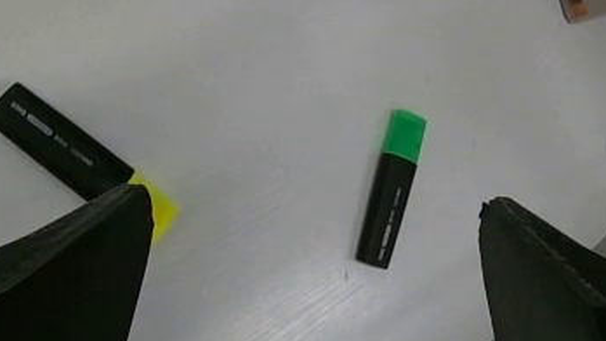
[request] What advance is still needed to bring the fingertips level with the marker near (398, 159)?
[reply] Around 19.0 centimeters.
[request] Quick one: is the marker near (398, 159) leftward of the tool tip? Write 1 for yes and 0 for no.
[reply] 0
